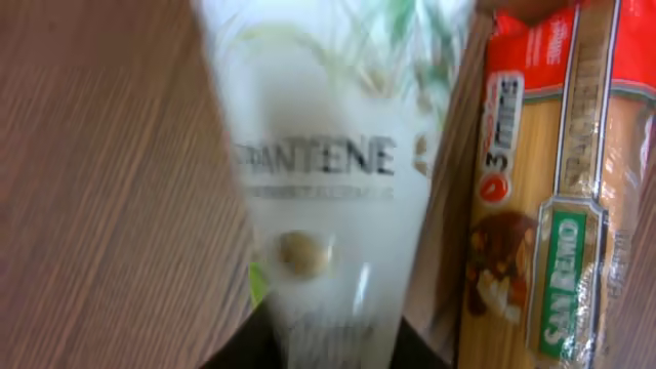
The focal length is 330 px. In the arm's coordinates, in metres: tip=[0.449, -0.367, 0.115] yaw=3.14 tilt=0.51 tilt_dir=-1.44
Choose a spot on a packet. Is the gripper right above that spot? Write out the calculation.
Packet: pixel (570, 97)
Going straight down, the gripper lands at: (324, 305)
Error right in the image ≈ 0.112 m
Error up in the image ≈ 0.080 m
Image right, in the arm's axes = (cos(yaw), sin(yaw)) = (cos(3.14), sin(3.14)) = (-1.000, 0.002)
Image up, in the arm's axes = (-sin(yaw), cos(yaw)) = (-0.002, -1.000)
Move = error right · image right + error up · image up = 0.112 · (-1.000, 0.002) + 0.080 · (-0.002, -1.000) = (-0.112, -0.080) m
Goal = tip + move = (0.449, -0.367) + (-0.112, -0.080) = (0.337, -0.447) m
Distance to move = √((-0.112)² + (-0.080)²) = 0.138 m
Lined up (within 0.02 m)? 0.138 ≥ 0.02, so no
